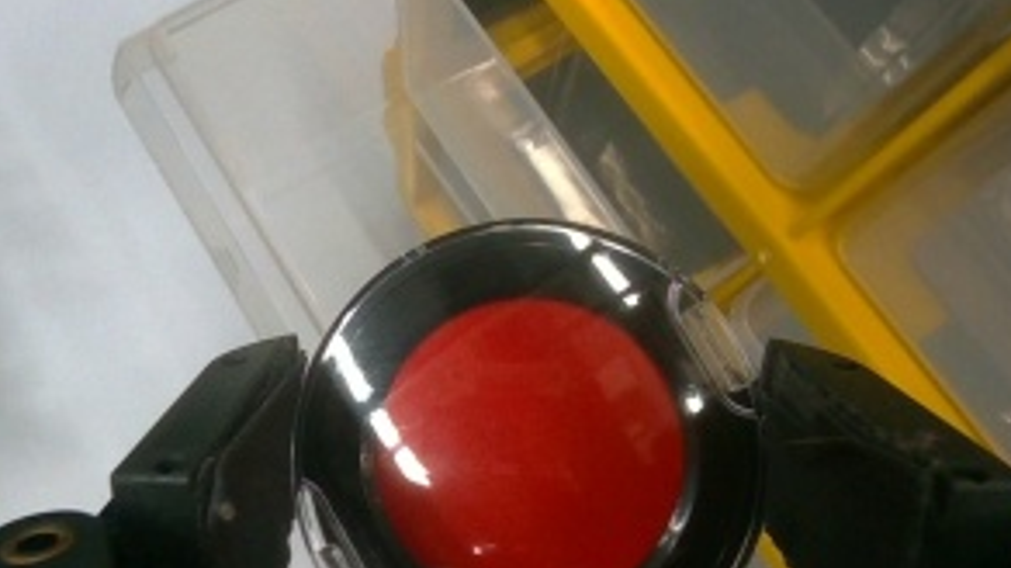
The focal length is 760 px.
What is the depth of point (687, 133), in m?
0.152
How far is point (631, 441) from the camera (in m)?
0.082
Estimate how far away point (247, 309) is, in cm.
16.0
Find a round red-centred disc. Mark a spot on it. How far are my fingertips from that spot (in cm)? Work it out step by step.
Where the fingertips would meet: pixel (512, 396), depth ~ 11.2 cm
Round red-centred disc: pixel (528, 431), depth ~ 8.2 cm
Ahead = object depth - fingertip depth = 8.2 - 11.2 = -3.0 cm
Right of the fingertips ~ -0.1 cm
Down from the fingertips ~ 0.2 cm
Straight-line distance = sqrt(ahead**2 + right**2 + down**2) = sqrt((-3.0)**2 + (-0.1)**2 + 0.2**2) = 3.0 cm
